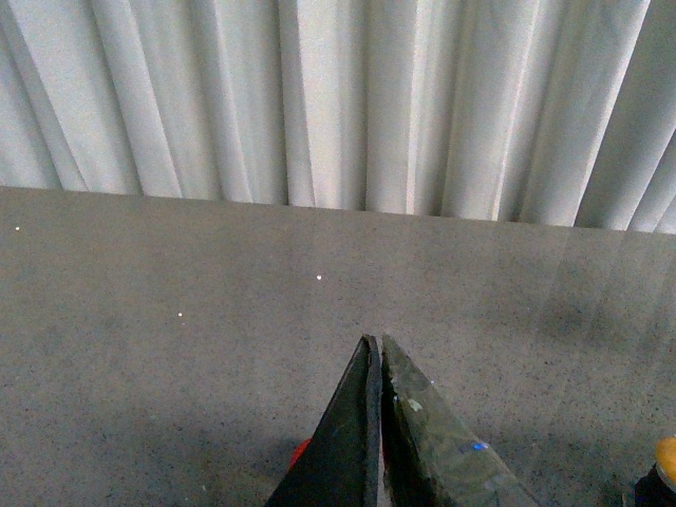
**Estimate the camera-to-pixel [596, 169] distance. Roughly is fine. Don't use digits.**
Twenty-five inches.

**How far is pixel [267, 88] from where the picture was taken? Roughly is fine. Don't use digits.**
Twenty-five inches.

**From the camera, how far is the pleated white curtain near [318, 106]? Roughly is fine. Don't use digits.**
Twenty-four inches.

